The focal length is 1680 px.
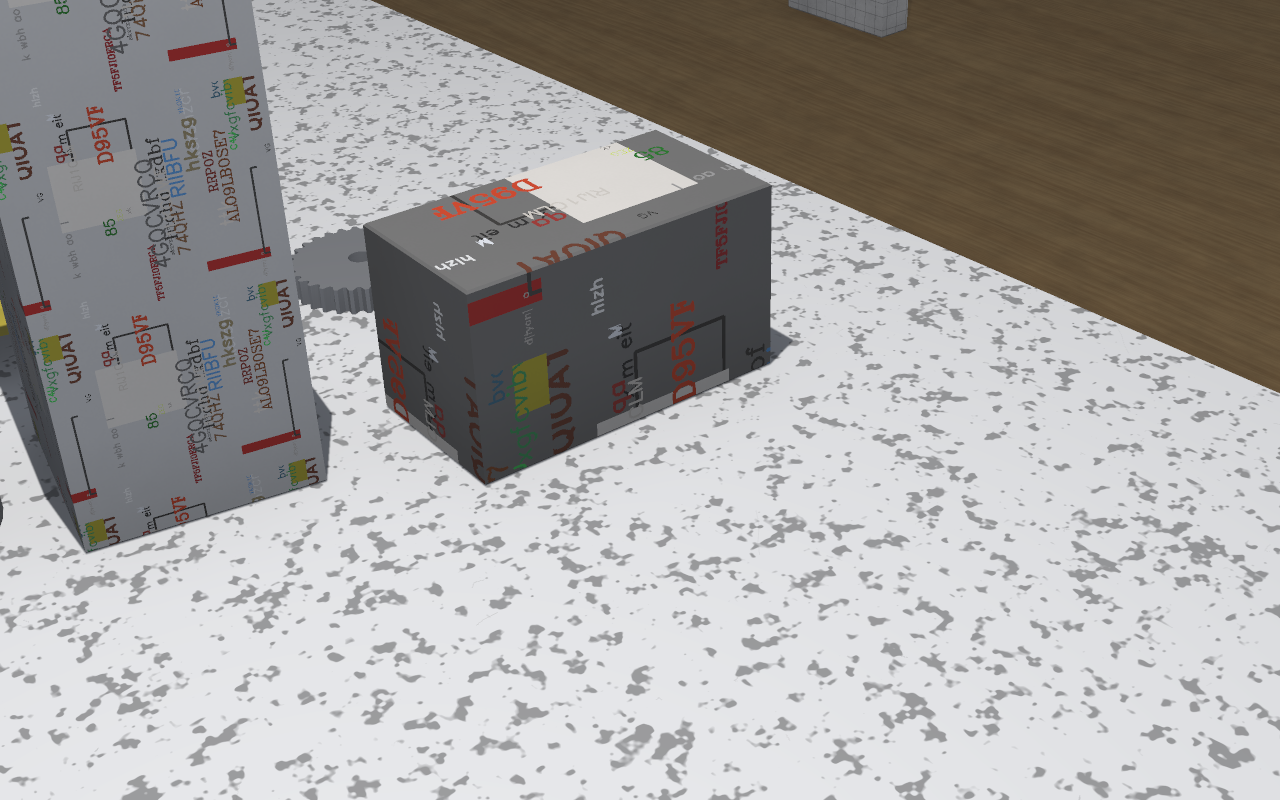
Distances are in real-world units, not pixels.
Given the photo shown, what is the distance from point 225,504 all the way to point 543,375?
0.343 ft

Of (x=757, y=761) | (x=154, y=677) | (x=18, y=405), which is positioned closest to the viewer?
(x=757, y=761)

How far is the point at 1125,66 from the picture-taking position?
2942 mm

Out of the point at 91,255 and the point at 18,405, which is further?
the point at 18,405

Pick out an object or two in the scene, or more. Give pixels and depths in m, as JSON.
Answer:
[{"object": "box", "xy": [570, 299], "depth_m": 0.509}]

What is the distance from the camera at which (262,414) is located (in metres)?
0.503

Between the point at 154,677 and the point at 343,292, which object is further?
the point at 343,292

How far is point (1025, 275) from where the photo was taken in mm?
2282

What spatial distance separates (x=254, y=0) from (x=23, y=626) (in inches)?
21.89

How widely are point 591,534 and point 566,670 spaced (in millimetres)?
61

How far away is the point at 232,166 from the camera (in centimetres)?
46.3

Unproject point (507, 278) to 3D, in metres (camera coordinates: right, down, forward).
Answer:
(-0.039, -0.036, 0.492)

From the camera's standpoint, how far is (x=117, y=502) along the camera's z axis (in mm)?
493

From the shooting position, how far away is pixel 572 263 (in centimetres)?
50.4

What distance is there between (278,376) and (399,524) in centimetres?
5.7

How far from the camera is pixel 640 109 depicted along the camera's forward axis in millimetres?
2844

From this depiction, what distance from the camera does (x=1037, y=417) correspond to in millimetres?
543

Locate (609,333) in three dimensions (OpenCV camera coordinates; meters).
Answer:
(-0.010, -0.021, 0.525)
